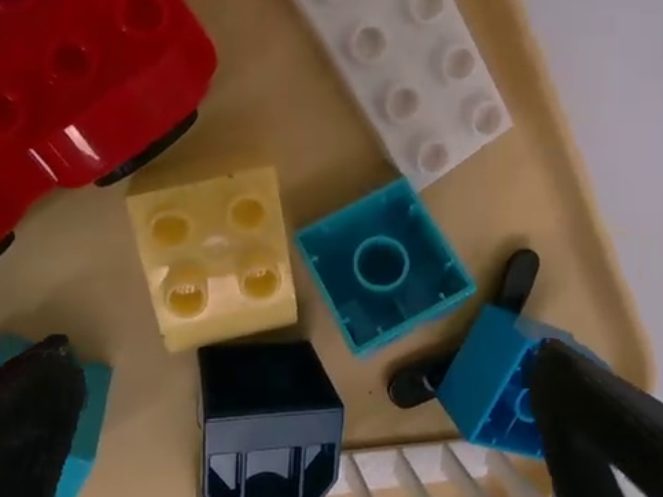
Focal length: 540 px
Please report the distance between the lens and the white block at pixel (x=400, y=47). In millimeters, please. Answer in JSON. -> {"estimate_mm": 129}
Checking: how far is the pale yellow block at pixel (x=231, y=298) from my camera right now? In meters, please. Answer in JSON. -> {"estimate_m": 0.124}
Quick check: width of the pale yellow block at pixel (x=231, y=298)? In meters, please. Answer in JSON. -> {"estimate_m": 0.032}
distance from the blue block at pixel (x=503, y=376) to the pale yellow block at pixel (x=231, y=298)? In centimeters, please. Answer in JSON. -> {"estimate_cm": 7.5}
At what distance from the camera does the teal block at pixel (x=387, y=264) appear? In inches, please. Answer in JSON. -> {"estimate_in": 5.3}
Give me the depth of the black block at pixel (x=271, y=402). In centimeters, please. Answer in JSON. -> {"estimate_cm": 12.6}
